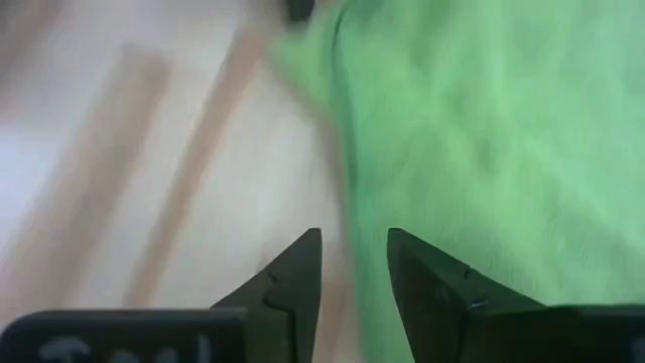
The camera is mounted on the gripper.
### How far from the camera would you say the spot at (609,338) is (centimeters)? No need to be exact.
4 cm

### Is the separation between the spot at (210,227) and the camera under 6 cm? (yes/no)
no

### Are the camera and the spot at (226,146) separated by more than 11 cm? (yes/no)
yes

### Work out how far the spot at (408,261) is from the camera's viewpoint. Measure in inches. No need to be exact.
4 in

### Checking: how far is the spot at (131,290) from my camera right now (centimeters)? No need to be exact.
12 cm

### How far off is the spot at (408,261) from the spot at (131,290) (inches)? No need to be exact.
4 in

